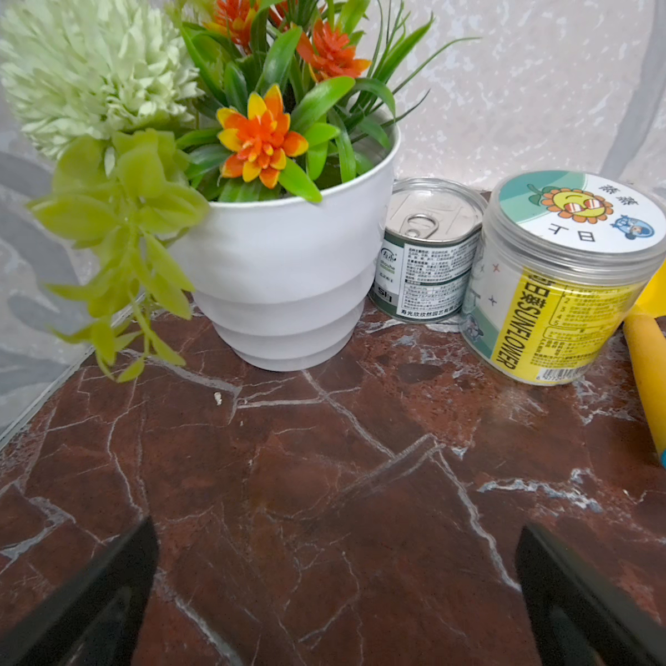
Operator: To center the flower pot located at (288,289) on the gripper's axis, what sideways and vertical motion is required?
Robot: You'd move 21 mm to the left and 28 mm up.
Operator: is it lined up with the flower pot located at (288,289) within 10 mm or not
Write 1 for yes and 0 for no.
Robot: 0
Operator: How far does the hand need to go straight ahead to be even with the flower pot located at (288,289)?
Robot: That'd be 94 mm.
